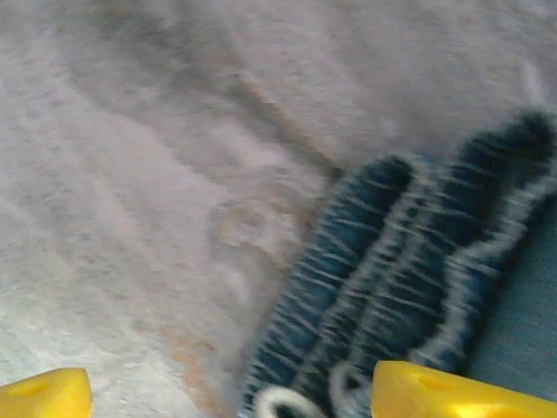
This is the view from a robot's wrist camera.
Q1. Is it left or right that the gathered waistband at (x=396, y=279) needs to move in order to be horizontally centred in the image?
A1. Left

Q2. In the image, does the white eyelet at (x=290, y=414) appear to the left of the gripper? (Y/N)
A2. N

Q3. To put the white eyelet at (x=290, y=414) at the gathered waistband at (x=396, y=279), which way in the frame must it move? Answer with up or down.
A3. Up

